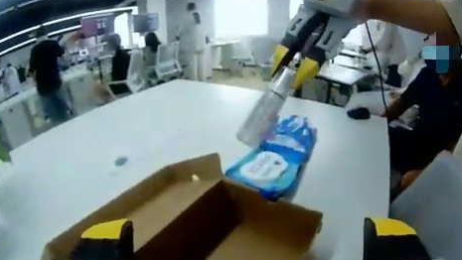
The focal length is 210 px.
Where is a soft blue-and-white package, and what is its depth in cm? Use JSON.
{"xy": [293, 140], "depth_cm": 48.8}
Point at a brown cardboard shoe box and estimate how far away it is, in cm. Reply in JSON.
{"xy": [220, 250], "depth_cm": 27.4}
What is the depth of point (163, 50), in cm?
294.2
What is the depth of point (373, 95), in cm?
151.2
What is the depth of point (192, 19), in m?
3.262
